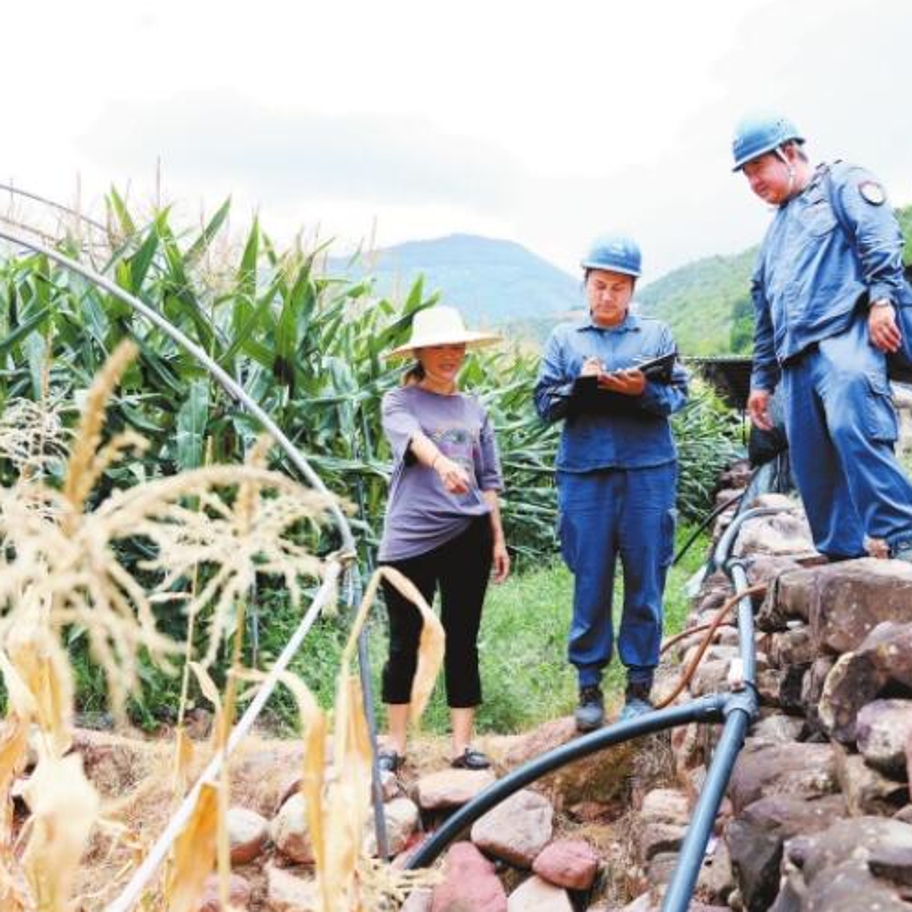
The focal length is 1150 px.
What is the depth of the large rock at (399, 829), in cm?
345.3
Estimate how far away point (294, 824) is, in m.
3.46
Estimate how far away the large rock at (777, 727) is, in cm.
274.8
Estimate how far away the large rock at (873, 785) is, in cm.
188.3
